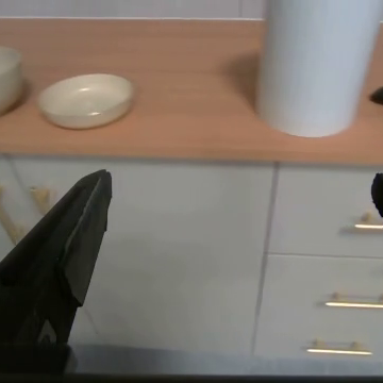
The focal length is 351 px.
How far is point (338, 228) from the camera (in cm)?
56.1
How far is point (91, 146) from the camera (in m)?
0.446
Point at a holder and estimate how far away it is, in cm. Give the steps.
Position in the image: (320, 64)
Edges: (259, 60), (366, 70)
Span in pixels = √((366 − 259)² + (70 − 60)²) = 107 px
True span ≈ 13.1 cm
Distance = focal length × true span ÷ span in pixels = 351 × 13.1 ÷ 107 = 43.0 cm
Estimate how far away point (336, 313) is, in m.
0.777
